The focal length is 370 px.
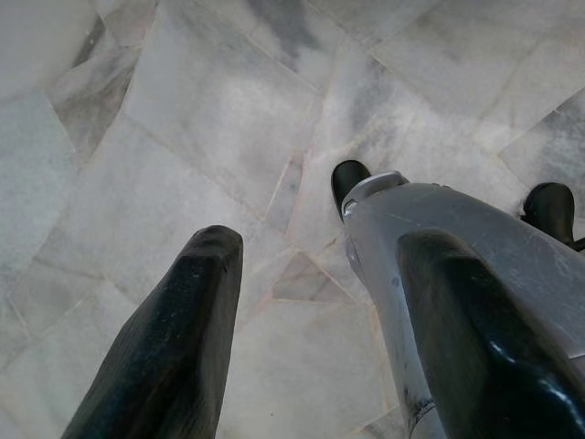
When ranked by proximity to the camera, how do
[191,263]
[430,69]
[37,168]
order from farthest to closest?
1. [37,168]
2. [430,69]
3. [191,263]

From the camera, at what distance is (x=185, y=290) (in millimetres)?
65

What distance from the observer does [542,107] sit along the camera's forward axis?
591mm

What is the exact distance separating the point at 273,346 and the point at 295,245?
0.191 metres

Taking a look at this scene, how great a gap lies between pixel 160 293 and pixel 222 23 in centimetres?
67.3

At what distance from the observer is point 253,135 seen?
64.1cm

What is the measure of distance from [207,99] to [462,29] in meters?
0.440

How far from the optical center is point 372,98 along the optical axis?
0.616 metres

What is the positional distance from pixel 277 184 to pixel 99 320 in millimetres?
438

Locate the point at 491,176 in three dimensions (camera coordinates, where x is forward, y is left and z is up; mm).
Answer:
(606, -322, 67)

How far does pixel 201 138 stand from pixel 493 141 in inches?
19.40

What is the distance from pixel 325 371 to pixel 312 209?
0.294 meters

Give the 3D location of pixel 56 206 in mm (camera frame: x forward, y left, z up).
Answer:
(697, 456, 21)

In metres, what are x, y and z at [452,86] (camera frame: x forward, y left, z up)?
(0.602, -0.256, 0.215)

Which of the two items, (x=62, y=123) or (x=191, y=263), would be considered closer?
(x=191, y=263)

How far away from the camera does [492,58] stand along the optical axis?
59.4 cm

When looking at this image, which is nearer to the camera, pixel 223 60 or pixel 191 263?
pixel 191 263

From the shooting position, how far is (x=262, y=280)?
2.169 ft

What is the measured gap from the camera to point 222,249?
0.081 meters

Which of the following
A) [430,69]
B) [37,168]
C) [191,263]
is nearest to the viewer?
[191,263]

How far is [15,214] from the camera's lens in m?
0.709

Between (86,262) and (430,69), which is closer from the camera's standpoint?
(430,69)

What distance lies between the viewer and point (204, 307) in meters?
0.063
